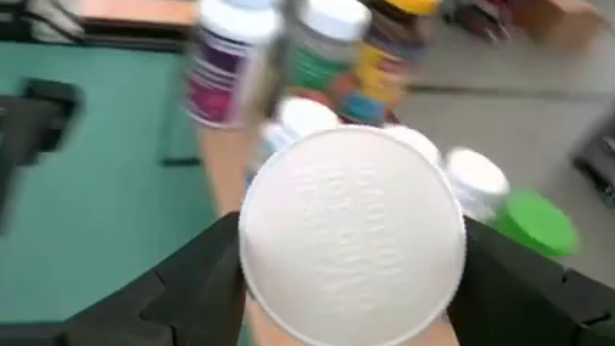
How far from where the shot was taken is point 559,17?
11.265 ft

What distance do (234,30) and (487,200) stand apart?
20.3cm

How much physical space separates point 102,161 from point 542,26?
12.516 ft

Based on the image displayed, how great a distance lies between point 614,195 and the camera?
2554 mm

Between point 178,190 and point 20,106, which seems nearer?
point 20,106

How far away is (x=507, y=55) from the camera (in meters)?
3.40

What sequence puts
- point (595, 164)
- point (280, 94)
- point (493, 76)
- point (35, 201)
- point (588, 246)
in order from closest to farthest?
point (280, 94) < point (35, 201) < point (588, 246) < point (595, 164) < point (493, 76)

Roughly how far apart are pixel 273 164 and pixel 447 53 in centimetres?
322.4

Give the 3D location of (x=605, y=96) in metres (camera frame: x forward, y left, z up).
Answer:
(3.403, -2.170, 0.558)

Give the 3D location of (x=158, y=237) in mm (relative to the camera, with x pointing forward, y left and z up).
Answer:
(463, 149, -64)

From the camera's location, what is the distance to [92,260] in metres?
0.42

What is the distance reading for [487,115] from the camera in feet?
8.95

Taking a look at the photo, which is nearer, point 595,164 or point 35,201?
point 35,201

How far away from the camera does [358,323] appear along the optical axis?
0.09 m

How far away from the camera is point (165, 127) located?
565 millimetres

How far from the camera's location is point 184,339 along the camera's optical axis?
0.06 m

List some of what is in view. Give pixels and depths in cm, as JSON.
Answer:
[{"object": "white-capped bottle", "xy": [352, 240], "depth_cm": 9.0}]

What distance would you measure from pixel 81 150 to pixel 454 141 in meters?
2.20
